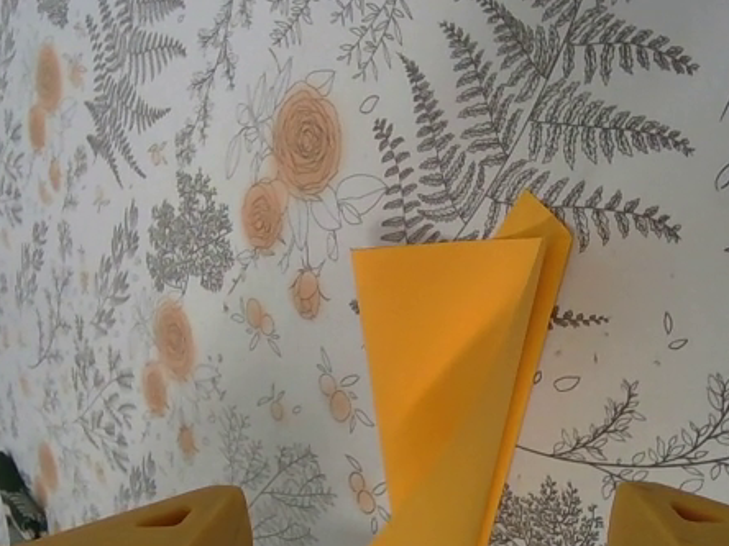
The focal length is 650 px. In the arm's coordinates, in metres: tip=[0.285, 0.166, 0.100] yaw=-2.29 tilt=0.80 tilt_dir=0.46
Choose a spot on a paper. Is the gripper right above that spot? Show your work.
Paper: at (455, 310)
Going straight down, the gripper lands at: (680, 375)
Offset right in the image ~ -0.061 m
Offset up in the image ~ 0.009 m
Image right, in the arm's axes = (cos(yaw), sin(yaw)) = (cos(-2.29), sin(-2.29)) = (-0.659, -0.752)
Image up, in the arm's axes = (-sin(yaw), cos(yaw)) = (0.752, -0.659)
Move = offset right * image right + offset up * image up = -0.061 * (-0.659, -0.752) + 0.009 * (0.752, -0.659) = (0.047, 0.040) m
Target = tip + move = (0.285, 0.166) + (0.047, 0.040) = (0.332, 0.206) m
Distance to move = sqrt(0.047**2 + 0.040**2) = 0.062 m
Lined up (within 0.02 m)? 0.062 >= 0.02, so no
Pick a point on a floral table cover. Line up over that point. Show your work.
Floral table cover: at (230, 89)
Going straight down, the gripper lands at: (680, 375)
Offset right in the image ~ -0.189 m
Offset up in the image ~ 0.082 m
Image right, in the arm's axes = (cos(yaw), sin(yaw)) = (cos(-2.29), sin(-2.29)) = (-0.659, -0.752)
Image up, in the arm's axes = (-sin(yaw), cos(yaw)) = (0.752, -0.659)
Move = offset right * image right + offset up * image up = -0.189 * (-0.659, -0.752) + 0.082 * (0.752, -0.659) = (0.186, 0.088) m
Target = tip + move = (0.285, 0.166) + (0.186, 0.088) = (0.471, 0.254) m
Distance to move = sqrt(0.186**2 + 0.088**2) = 0.206 m
Lined up before the move (within 0.02 m)? 0.206 >= 0.02, so no
